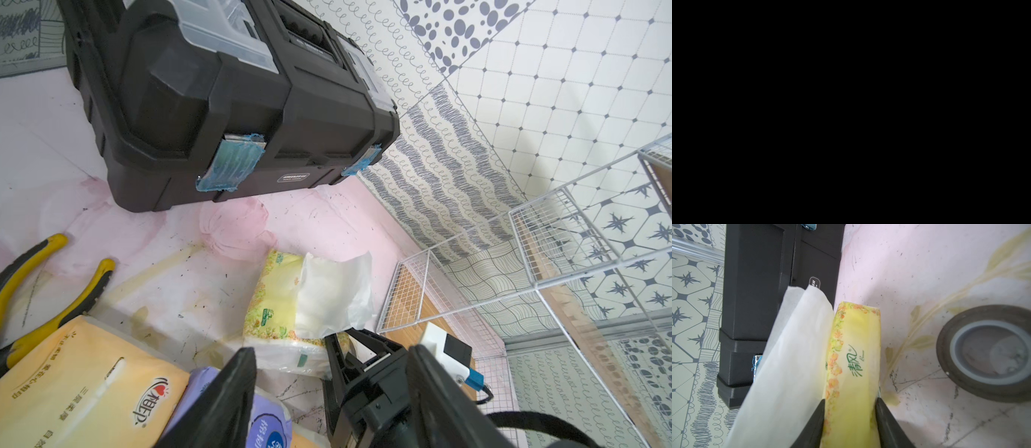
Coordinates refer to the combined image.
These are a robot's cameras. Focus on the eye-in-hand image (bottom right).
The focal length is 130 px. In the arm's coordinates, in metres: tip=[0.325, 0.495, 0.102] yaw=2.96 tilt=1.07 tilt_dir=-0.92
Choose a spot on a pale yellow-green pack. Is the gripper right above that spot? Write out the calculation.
Pale yellow-green pack: at (852, 363)
Where the gripper would land: (908, 389)
Offset right in the image ≈ 0.012 m, ignoring height (the point only appears left of the landing spot because of the viewpoint)
Offset up in the image ≈ 0.030 m
Image right, in the arm's axes = (cos(yaw), sin(yaw)) = (cos(2.96), sin(2.96)) = (-0.984, 0.181)
Image up, in the arm's axes = (-sin(yaw), cos(yaw)) = (-0.181, -0.984)
Move = offset right × image right + offset up × image up = 0.012 × (-0.984, 0.181) + 0.030 × (-0.181, -0.984) = (-0.017, -0.027) m
New position = tip + move = (0.325, 0.495) + (-0.017, -0.027) = (0.308, 0.468) m
Distance to move = √((-0.017)² + (-0.027)²) = 0.032 m
Lined up (within 0.02 m)? 0.032 ≥ 0.02, so no
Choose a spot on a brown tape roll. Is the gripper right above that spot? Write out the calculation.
Brown tape roll: at (990, 351)
Where the gripper would land: (908, 389)
Offset right in the image ≈ 0.067 m
Offset up in the image ≈ 0.038 m
Image right, in the arm's axes = (cos(yaw), sin(yaw)) = (cos(2.96), sin(2.96)) = (-0.984, 0.181)
Image up, in the arm's axes = (-sin(yaw), cos(yaw)) = (-0.181, -0.984)
Move = offset right × image right + offset up × image up = 0.067 × (-0.984, 0.181) + 0.038 × (-0.181, -0.984) = (-0.073, -0.025) m
New position = tip + move = (0.325, 0.495) + (-0.073, -0.025) = (0.252, 0.470) m
Distance to move = √((-0.073)² + (-0.025)²) = 0.077 m
Lined up (within 0.02 m)? 0.077 ≥ 0.02, so no
